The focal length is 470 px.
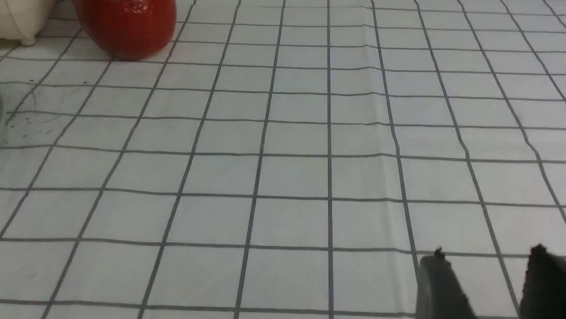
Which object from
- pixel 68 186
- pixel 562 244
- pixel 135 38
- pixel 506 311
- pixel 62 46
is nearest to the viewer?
pixel 506 311

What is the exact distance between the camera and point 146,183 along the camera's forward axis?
0.29m

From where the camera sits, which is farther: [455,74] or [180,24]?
[180,24]

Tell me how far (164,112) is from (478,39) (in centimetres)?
27.1

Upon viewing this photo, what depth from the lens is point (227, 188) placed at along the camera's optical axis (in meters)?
0.28

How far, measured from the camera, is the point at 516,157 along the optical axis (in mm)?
290

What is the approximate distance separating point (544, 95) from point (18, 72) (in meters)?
0.42

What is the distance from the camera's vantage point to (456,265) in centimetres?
23.3

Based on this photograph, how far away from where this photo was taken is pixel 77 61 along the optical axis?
0.41m

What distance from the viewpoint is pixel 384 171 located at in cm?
28.7

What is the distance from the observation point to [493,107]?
13.06 inches

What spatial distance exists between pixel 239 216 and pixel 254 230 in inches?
0.55

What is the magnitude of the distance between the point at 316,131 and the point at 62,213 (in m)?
0.16

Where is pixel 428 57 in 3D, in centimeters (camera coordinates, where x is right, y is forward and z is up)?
(12.0, 38.7, 8.4)

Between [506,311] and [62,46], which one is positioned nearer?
[506,311]

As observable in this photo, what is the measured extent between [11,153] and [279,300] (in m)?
0.21

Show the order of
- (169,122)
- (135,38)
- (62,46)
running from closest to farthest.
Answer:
(169,122) → (135,38) → (62,46)

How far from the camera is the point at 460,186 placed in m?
0.27

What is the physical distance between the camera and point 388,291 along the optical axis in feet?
0.73

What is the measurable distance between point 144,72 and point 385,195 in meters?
0.23

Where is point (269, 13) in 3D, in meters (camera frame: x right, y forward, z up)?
(-0.013, 0.469, 0.144)

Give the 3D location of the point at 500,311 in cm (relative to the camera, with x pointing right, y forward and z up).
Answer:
(10.0, 21.1, -7.0)

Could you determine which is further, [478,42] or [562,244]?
[478,42]
